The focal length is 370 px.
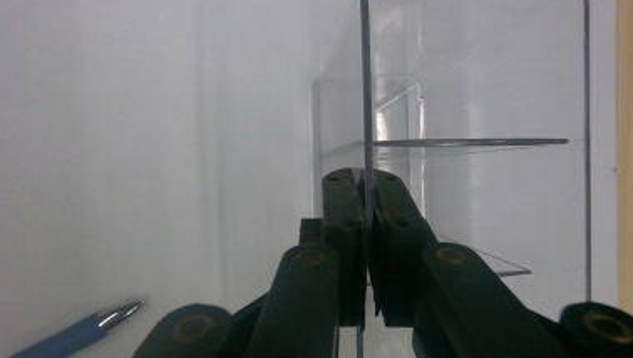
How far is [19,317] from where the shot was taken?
0.160 meters

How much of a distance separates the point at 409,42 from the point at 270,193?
11.4cm

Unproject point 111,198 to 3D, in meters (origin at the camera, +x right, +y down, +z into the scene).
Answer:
(-0.093, 0.009, 0.168)

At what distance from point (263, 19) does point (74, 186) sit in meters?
0.118

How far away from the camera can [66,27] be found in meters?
0.161

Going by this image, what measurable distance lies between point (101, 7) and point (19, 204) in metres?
0.094

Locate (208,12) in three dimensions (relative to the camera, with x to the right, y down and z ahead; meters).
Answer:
(-0.052, -0.081, 0.177)

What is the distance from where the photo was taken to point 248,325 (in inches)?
2.46

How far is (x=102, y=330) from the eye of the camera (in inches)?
6.37

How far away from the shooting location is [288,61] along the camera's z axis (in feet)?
0.615

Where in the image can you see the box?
(474, 96)

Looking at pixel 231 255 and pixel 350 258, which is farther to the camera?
pixel 231 255

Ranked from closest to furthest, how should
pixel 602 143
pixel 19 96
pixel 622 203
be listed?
pixel 19 96, pixel 602 143, pixel 622 203

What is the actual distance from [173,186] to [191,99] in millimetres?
43

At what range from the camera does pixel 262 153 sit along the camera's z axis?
18.5 cm

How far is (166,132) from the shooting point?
0.567ft

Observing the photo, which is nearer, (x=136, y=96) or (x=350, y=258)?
(x=350, y=258)

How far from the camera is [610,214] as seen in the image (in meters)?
0.248
